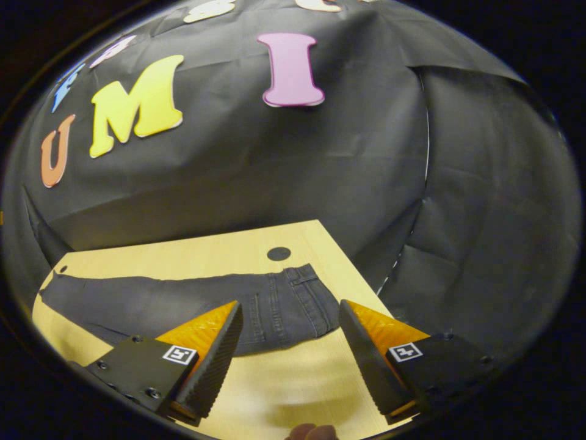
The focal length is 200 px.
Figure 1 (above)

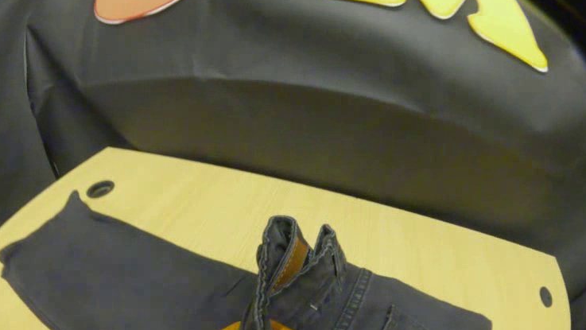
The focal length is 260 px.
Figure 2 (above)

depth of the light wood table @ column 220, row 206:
0.330 metres.
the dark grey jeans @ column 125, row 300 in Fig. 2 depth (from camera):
0.166 metres.
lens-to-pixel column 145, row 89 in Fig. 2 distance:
0.366 metres.
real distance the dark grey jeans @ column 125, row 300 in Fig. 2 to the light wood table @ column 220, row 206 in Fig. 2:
0.189 metres.
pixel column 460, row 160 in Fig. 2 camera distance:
0.312 metres.
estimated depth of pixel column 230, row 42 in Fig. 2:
0.315 metres.
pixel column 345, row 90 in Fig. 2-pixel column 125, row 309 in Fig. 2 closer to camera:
Pixel column 125, row 309 in Fig. 2.
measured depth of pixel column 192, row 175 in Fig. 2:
0.398 metres.
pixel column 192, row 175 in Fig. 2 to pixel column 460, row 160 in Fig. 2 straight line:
0.419 metres.
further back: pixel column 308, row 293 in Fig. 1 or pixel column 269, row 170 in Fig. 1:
Pixel column 269, row 170 in Fig. 1.
